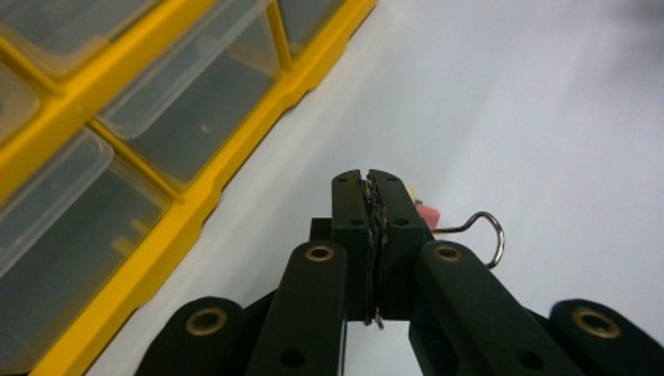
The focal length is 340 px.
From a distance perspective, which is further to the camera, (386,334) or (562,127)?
(562,127)

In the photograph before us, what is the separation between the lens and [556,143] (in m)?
0.237

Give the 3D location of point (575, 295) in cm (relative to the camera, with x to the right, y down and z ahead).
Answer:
(13.9, 6.1, 19.2)

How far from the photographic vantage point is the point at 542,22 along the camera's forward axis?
290mm

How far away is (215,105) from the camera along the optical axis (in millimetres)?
204

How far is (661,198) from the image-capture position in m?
0.214

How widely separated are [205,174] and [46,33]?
112 millimetres

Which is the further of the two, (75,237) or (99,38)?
(75,237)

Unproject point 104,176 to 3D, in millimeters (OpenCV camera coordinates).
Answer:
(-107, -6, 158)

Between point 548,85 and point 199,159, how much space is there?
0.261 meters

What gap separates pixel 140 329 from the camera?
201 millimetres

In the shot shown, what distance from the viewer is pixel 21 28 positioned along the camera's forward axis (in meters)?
0.110

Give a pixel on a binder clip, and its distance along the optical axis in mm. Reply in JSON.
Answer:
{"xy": [479, 232], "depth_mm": 212}

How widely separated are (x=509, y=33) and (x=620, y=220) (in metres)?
0.172

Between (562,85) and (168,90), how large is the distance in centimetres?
27.5

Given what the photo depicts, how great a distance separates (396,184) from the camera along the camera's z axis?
0.109m

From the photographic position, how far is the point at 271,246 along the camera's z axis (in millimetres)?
219
